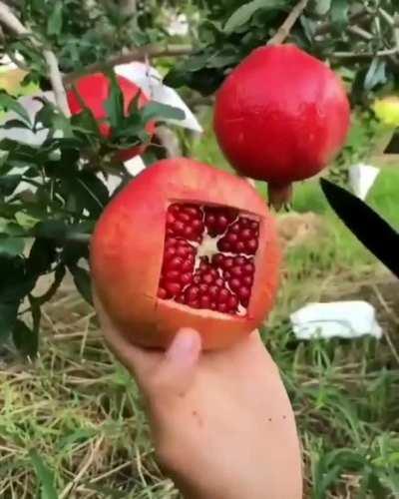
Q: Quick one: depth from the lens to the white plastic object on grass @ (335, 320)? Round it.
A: 3.1 m, roughly.
